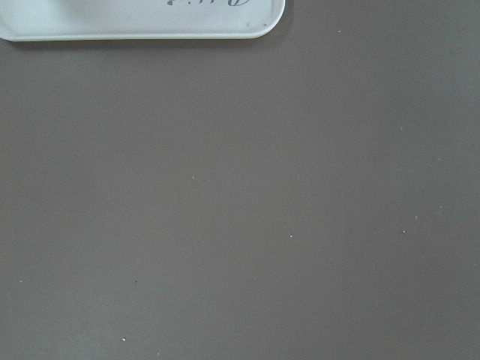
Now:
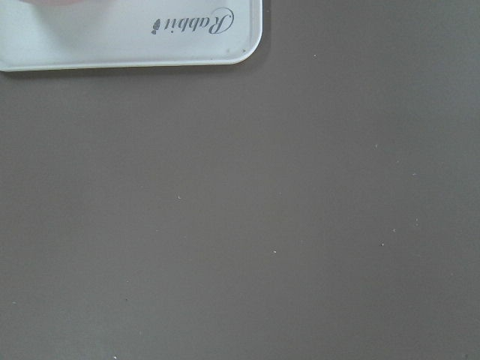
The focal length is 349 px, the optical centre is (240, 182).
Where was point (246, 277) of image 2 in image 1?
[260, 261]
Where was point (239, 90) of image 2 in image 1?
[258, 66]
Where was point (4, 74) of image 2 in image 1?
[11, 44]
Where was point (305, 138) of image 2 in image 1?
[326, 119]
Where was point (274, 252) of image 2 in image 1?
[290, 237]
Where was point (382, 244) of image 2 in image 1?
[402, 232]
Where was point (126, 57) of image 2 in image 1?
[140, 28]
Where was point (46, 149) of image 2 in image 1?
[55, 124]
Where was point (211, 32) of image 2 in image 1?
[231, 4]
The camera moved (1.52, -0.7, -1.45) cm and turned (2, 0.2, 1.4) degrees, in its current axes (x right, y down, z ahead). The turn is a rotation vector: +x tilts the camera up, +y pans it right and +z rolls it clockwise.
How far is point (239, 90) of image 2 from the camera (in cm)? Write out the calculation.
Match in image 1: (258, 66)
Lens distortion: small
Corrected for the turn = (258, 66) rotated by (-2, -0.2, -1.4) degrees = (254, 79)
Parallax in x = 254 − 239 = 15 px
Pixels from centre = 254 − 240 = 14 px
Depth = (focal length × move right − pixels from centre × move ahead) ÷ parallax = (349 × 1.52 − 14 × (-1.45)) ÷ 15 = (530.48 − (-20.3)) ÷ 15 = 550.78 ÷ 15 = 36.7 cm
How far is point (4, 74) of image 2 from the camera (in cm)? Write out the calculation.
Match in image 1: (11, 44)
Lens distortion: small
Corrected for the turn = (11, 44) rotated by (-2, -0.2, -1.4) degrees = (9, 63)
Parallax in y = 63 − 74 = -11 px
Pixels from centre = 63 − 182 = -119 px
Depth = (focal length × move down − pixels from centre × move ahead) ÷ parallax = (349 × (-0.7) − (-119) × (-1.45)) ÷ (-11) = (-244.3 − 172.55) ÷ (-11) = -416.85 ÷ (-11) = 37.9 cm
